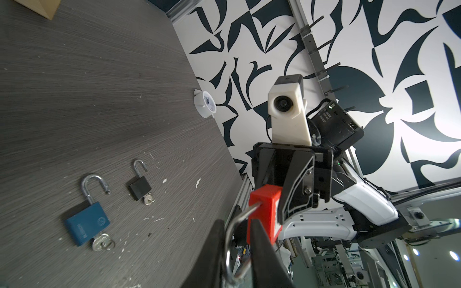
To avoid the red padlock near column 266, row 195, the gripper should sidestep left.
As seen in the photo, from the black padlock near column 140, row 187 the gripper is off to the right.
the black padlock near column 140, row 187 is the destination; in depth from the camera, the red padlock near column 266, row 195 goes farther
